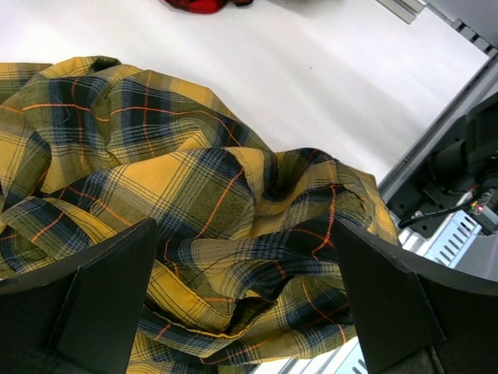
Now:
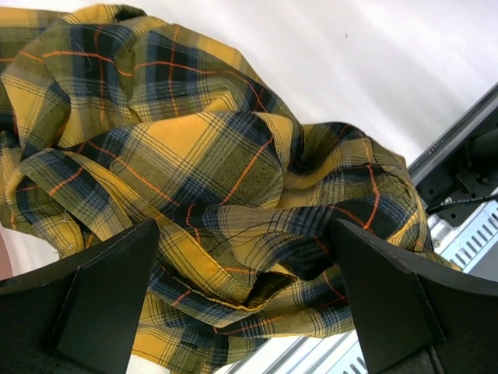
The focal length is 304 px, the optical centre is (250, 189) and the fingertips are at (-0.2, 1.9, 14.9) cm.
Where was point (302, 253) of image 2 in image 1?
[265, 279]
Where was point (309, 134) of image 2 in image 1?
[282, 161]
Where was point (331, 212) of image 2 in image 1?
[287, 235]
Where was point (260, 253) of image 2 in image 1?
[230, 283]
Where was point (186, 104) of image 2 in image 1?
[161, 144]
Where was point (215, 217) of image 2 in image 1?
[189, 252]
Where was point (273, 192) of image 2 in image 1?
[244, 221]
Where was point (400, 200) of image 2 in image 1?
[354, 214]
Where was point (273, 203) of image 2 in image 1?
[245, 232]
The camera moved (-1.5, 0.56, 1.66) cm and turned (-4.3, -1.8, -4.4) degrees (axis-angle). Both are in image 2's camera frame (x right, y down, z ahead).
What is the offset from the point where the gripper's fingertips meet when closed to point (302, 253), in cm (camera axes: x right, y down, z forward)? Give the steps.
Match in image 1: (265, 279)
Lens distortion: small
With the camera's turn undone = (265, 279) rotated by (4.3, 1.8, 4.4) degrees = (268, 256)
Parallax in x = 268 − 302 = -34 px
Pixels from centre = 268 − 250 = 18 px
Depth = (focal length × move right − pixels from centre × move ahead) / parallax = (304 × (-1.5) − 18 × 1.66) / (-34) = (-456 − 29.88) / (-34) = -485.88 / (-34) = 14.3 cm
Right of the camera = (x − centre x) × depth / focal length = (302 − 250) × 14.3 / 304 = 2.4 cm
Down from the camera = (y − centre y) × depth / focal length = (253 − 189) × 14.3 / 304 = 3.0 cm
From the fingertips = (right, down, depth) − fingertips = (2.4, 3.0, 14.3) − (-0.2, 1.9, 14.9) = (2.6, 1.1, -0.6) cm
Is that point where the fingertips would close? maybe
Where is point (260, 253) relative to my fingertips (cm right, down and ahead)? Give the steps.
Match in image 1: (230, 283)
Lens distortion: small
With the camera's turn undone = (230, 283) rotated by (4.3, 1.8, 4.4) degrees = (234, 257)
Parallax in x = 234 − 260 = -26 px
Pixels from centre = 234 − 250 = -16 px
Depth = (focal length × move right − pixels from centre × move ahead) / parallax = (304 × (-1.5) − (-16) × 1.66) / (-26) = (-456 − (-26.56)) / (-26) = -429.44 / (-26) = 16.5 cm
Right of the camera = (x − centre x) × depth / focal length = (260 − 250) × 16.5 / 304 = 0.5 cm
Down from the camera = (y − centre y) × depth / focal length = (253 − 189) × 16.5 / 304 = 3.5 cm
From the fingertips = (right, down, depth) − fingertips = (0.5, 3.5, 16.5) − (-0.2, 1.9, 14.9) = (0.7, 1.6, 1.6) cm
Is that point where the fingertips would close? no
